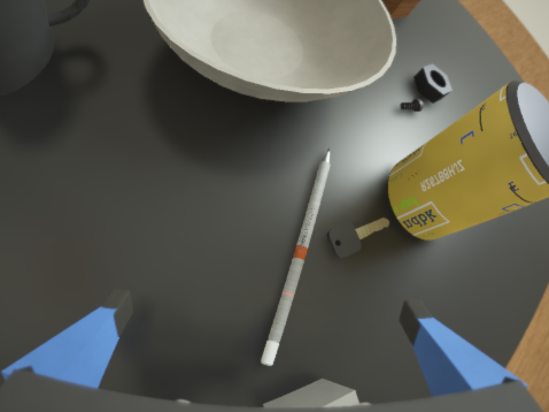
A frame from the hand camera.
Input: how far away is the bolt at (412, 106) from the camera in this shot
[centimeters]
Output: 27.1 centimeters.
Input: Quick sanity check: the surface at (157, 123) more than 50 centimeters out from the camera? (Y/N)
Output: N.
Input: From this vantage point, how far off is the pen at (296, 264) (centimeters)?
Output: 19.8 centimeters.
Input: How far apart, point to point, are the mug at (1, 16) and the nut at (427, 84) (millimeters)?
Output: 330 millimeters.
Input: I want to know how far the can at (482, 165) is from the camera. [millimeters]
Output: 156 millimeters.
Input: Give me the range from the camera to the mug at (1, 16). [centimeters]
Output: 12.7 centimeters.
